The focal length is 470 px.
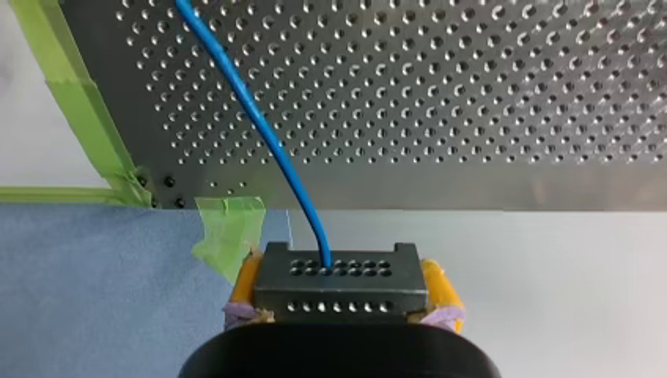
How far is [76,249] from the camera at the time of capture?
603 mm

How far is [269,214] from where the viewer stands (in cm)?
52.8

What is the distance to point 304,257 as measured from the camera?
4.85 inches

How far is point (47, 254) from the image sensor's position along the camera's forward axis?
0.605 m

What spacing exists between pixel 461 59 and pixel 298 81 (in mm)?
126

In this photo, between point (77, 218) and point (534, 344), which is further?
point (534, 344)

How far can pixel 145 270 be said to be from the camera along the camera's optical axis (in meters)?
0.622

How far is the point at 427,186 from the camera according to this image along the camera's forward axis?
44.7 cm

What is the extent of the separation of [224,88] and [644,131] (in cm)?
34.2

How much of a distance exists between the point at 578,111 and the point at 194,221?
42.4 cm

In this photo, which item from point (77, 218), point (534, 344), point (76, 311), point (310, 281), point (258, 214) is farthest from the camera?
point (534, 344)

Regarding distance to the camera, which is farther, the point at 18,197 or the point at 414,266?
the point at 18,197

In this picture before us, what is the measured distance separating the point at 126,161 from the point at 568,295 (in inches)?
20.86

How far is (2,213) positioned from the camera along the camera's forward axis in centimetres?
57.0

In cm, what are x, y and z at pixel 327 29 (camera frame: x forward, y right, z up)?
(34.4, -0.5, 12.5)

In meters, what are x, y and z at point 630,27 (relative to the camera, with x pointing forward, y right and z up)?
(0.324, 0.201, 0.119)

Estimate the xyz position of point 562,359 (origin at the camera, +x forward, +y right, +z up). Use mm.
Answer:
(743, 354, -246)

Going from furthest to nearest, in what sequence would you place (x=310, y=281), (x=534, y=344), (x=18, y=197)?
1. (x=534, y=344)
2. (x=18, y=197)
3. (x=310, y=281)

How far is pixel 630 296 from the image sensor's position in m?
0.580

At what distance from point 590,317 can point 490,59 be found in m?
0.439

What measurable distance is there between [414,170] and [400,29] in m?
0.137

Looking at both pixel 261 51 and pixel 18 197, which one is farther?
pixel 18 197

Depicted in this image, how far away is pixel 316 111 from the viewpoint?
0.396m
